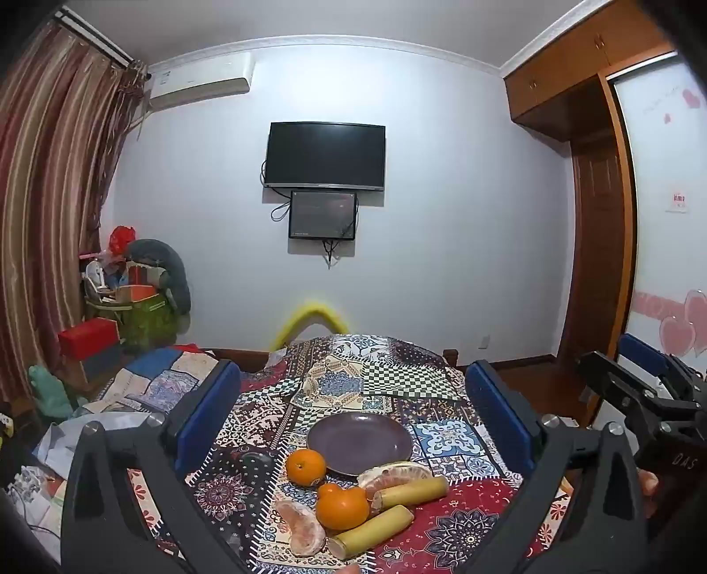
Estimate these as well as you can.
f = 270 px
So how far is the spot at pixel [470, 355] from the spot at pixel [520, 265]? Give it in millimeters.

799 mm

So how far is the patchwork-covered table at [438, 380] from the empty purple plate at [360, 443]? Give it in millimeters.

377 mm

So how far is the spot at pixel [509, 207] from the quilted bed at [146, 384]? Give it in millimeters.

2348 mm

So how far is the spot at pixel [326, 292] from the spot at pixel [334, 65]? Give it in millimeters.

1616 mm

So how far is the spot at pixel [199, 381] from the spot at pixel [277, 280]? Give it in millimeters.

883 mm

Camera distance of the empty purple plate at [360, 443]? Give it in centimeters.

45.3 cm

